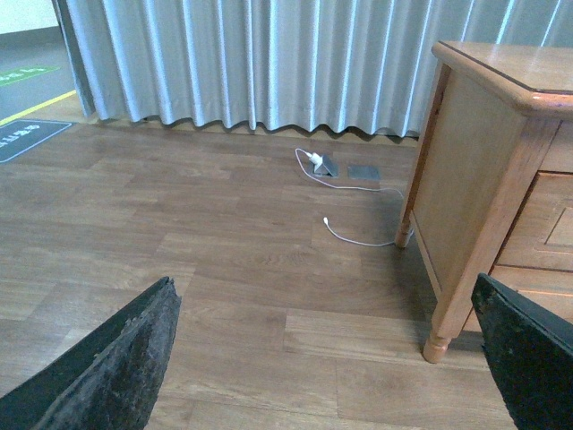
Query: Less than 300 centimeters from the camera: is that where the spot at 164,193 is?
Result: yes
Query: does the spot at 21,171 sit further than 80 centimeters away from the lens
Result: yes
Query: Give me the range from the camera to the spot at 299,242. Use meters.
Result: Somewhere near 1.040 meters.
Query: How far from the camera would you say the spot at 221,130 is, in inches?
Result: Depth: 70.6 inches.
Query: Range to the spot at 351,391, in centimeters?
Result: Roughly 65.4 centimeters from the viewpoint.
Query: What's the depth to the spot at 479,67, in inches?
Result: It's about 20.7 inches away.
